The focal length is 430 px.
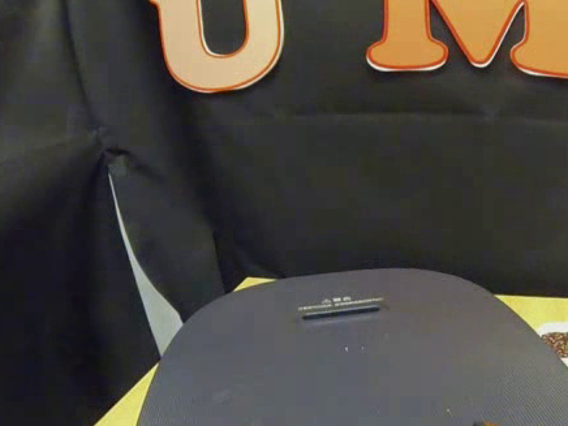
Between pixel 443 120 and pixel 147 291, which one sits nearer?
pixel 443 120

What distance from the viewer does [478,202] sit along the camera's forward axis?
586mm

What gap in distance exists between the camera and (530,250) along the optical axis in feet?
1.866

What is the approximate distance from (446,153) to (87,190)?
75.1 centimetres

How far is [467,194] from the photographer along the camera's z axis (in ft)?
1.941

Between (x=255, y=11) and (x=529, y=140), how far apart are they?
1.655 ft

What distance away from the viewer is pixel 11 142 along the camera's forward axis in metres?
0.702

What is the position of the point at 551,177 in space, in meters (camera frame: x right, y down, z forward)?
(0.383, -0.071, 0.515)

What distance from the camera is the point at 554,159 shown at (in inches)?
19.83

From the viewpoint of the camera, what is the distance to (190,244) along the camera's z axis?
1.011 meters

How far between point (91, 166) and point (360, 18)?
0.665 metres

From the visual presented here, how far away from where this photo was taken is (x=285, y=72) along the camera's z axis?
667 millimetres

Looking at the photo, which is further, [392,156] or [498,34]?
[392,156]

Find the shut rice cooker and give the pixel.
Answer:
(369, 379)

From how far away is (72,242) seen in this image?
0.846 m

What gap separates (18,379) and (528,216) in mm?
1016

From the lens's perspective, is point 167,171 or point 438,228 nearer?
point 438,228

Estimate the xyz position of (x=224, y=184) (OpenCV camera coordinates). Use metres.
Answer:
(-0.120, -0.067, 0.835)
